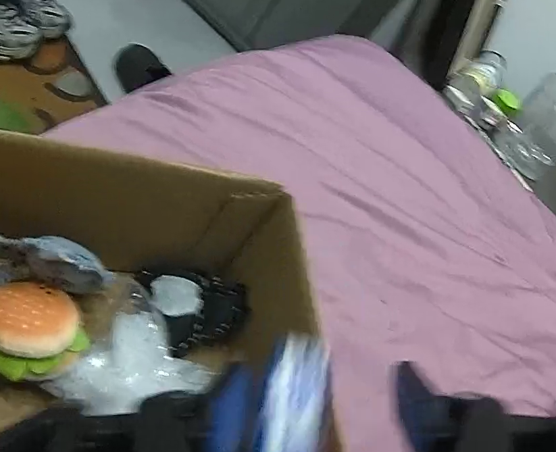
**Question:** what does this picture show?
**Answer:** it shows a close view of an open box with a few items inside, resting on a pink sheet.

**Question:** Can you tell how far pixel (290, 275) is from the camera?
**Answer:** 244 mm.

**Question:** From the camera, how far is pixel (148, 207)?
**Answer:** 242 mm.

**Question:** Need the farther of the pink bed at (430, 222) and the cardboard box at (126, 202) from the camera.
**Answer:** The pink bed.

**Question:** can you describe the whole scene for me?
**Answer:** an open brown box holding a burger-shaped item, some clear plastic and a black object sits on a pink cloth-covered surface. there are shoes on the floor at the top left and some clear bottles off to the right. dark, blurry shapes, probably the gripper, show along the bottom edge.

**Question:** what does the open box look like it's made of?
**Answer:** it looks like it's made of brown cardboard.

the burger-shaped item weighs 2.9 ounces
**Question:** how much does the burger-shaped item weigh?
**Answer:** 2.9 ounces

